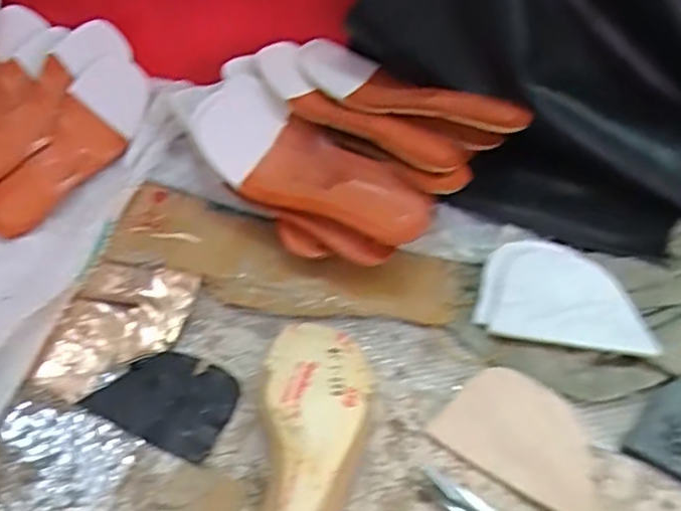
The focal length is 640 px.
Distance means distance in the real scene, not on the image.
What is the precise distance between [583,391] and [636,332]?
2.54 inches

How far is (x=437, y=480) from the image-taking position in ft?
1.520

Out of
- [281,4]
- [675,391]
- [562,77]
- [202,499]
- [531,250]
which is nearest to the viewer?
[202,499]

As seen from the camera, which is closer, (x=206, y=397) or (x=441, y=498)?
(x=441, y=498)

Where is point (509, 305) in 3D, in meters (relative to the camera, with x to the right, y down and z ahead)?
(0.140, 0.041, 0.544)

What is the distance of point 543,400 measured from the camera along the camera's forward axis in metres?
0.499

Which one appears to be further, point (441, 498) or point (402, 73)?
point (402, 73)

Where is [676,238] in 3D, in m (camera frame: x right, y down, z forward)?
(0.301, -0.015, 0.595)

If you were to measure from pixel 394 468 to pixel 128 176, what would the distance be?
0.406m

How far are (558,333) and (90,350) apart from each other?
0.390 m

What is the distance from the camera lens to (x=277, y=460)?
45.2 cm

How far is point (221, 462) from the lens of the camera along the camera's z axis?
0.469 meters

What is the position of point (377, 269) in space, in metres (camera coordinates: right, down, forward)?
(0.033, 0.012, 0.578)

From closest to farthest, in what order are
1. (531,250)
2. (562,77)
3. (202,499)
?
(202,499) → (531,250) → (562,77)

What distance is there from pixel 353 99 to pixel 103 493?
1.408 feet

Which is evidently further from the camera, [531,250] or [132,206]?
[132,206]

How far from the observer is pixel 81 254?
59.0cm

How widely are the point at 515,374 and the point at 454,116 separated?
240 mm

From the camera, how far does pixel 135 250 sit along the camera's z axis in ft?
1.976

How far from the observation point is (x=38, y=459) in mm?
469

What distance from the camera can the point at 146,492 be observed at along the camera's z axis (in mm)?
451

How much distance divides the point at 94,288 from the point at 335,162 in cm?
25.1

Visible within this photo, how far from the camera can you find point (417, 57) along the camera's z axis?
671mm
